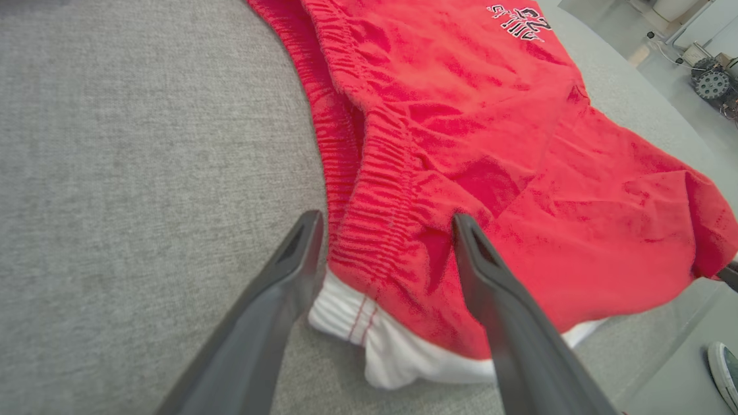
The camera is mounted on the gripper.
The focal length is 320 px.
Camera distance of the spot at pixel (x=63, y=69)? (Unit: inches) Leave out the unit.
4.4
Give me the depth of the spot at pixel (x=368, y=62). (Unit: inches) Leave out the unit.
6.1
Can you tell how far the red cloth at (x=481, y=111) is from the camera? (Unit: inches) Leave out the unit.
6.3
Determine whether the spot at pixel (x=409, y=380) is positioned at a distance of less than 2 inches from the camera. Return a boolean.
false
Is the spot at pixel (x=456, y=68) more distant from the camera than 6 inches? Return a boolean.
true
depth from camera for the spot at pixel (x=165, y=390)
(Unit: inches) Leave out the unit.
3.4
distance from the spot at pixel (x=63, y=69) to the spot at pixel (x=409, y=380)? (Unit: inches) Leave out the unit.
6.4
